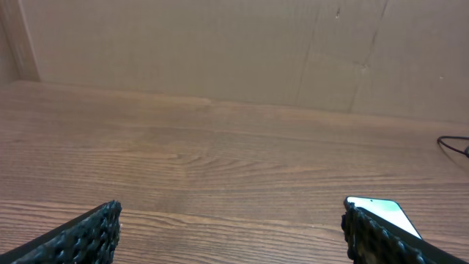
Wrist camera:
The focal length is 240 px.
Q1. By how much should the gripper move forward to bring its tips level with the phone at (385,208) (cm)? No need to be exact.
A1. It's 17 cm.

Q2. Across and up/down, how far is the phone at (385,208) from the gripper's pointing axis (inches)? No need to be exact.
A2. It's 8 in right and 6 in down.

